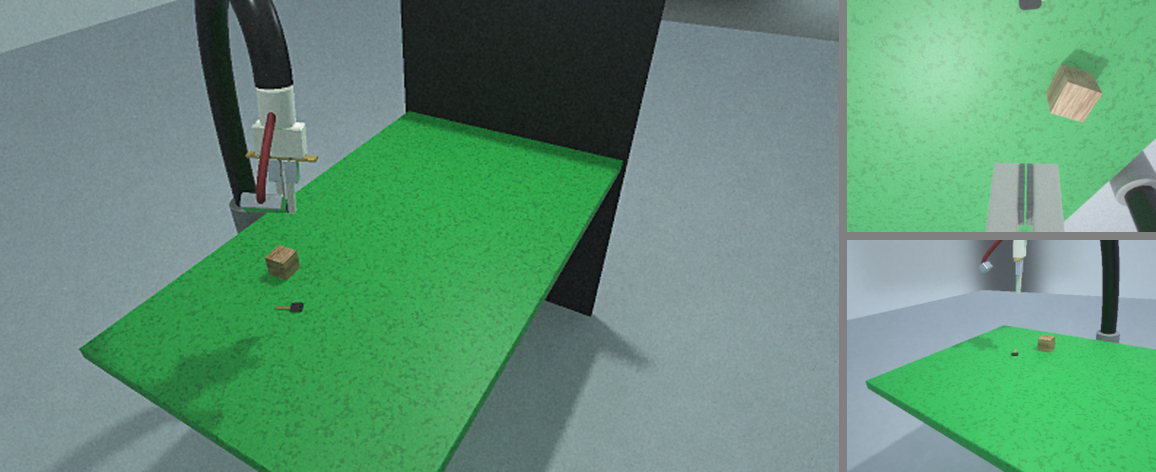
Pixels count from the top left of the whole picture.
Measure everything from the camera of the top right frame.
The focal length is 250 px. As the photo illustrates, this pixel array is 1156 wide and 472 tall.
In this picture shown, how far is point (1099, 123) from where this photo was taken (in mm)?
381

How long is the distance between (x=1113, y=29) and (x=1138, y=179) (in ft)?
0.947

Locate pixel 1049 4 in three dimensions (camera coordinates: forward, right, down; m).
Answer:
(0.277, 0.054, -0.125)

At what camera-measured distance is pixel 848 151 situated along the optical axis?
43.1cm

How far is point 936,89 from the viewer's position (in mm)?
352

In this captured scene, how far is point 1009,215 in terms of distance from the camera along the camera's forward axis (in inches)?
3.71

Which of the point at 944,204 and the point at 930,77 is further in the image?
the point at 944,204

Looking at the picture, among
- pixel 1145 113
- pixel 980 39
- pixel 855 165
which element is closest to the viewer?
pixel 980 39

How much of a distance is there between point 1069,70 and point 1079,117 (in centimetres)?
6.2

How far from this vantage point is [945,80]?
0.342 metres

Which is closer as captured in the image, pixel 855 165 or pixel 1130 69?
pixel 1130 69

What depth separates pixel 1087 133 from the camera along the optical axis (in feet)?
1.295

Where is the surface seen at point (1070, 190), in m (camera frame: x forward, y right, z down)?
(0.488, 0.137, 0.147)

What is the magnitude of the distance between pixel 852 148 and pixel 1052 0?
37.9cm

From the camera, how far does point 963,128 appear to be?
394mm

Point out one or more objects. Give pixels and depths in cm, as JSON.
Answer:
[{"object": "cube", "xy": [1072, 93], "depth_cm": 29.3}]

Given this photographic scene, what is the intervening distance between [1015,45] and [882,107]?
0.212 metres

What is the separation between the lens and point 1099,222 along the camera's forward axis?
1730 mm
